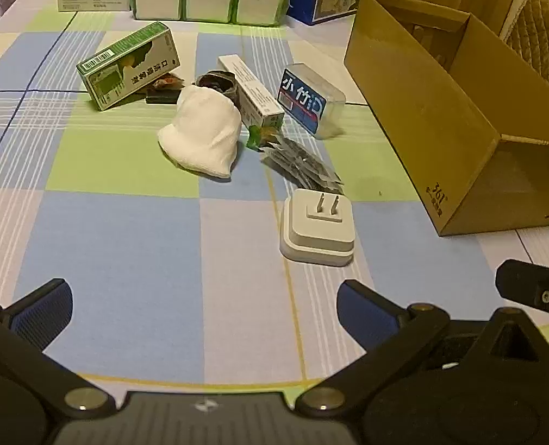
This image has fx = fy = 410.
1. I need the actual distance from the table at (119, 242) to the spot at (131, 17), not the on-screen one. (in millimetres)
~457 millimetres
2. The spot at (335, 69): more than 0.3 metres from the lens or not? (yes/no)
yes
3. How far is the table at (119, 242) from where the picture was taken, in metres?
~0.319 metres
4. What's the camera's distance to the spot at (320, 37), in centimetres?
~64.8 centimetres
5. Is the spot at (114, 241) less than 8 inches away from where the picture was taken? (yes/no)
no
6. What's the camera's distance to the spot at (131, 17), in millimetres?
~581 millimetres
